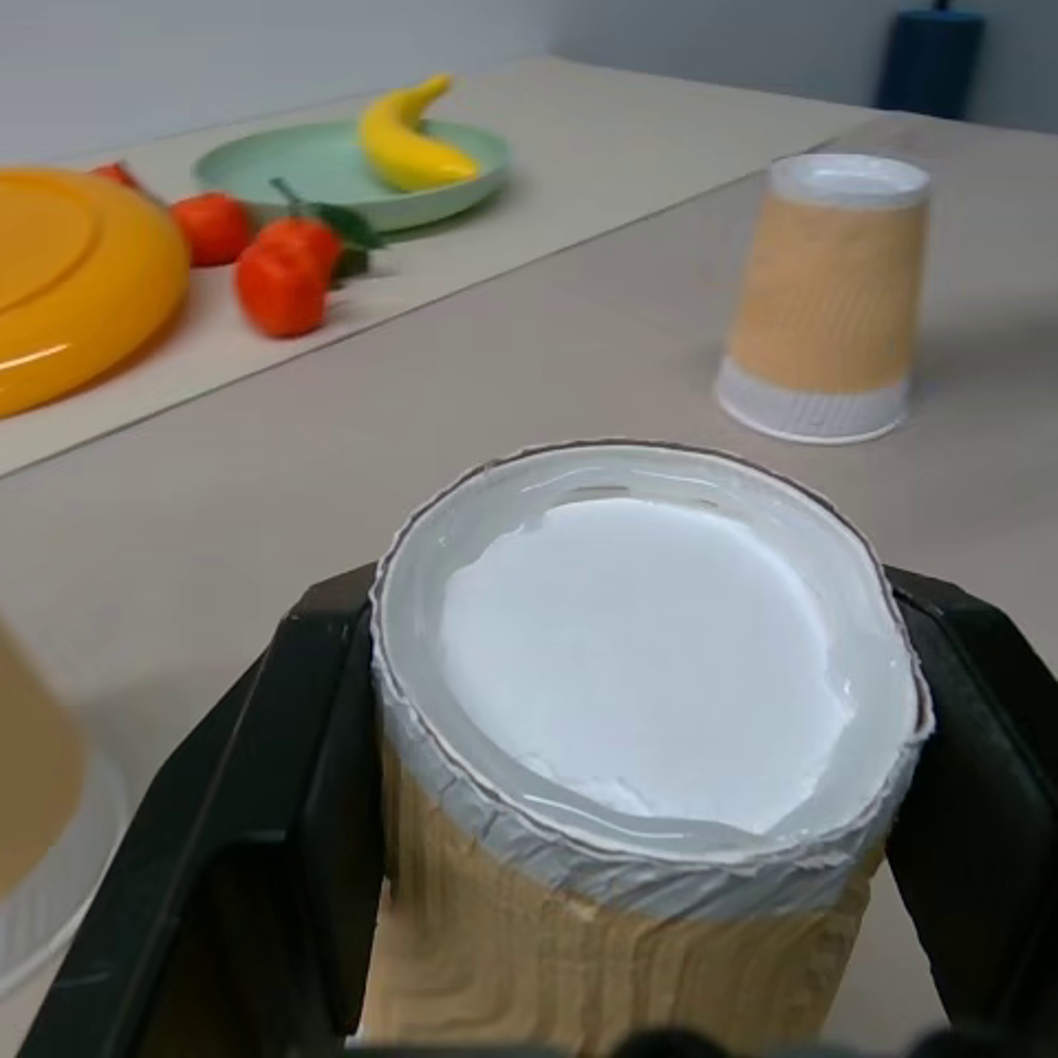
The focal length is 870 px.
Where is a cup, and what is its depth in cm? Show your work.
Position in the image: (818, 364)
Endpoints: (806, 442), (842, 155)
Size in pixels = √((842 - 806)² + (442 - 155)²) = 289 px
Physical size ≈ 9.9 cm
Distance from the camera = focal length · physical size / size in pixels = 870 · 9.9 / 289 = 29.8 cm
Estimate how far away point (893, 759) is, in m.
0.068
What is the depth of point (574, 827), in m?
0.063
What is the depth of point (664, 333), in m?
0.381
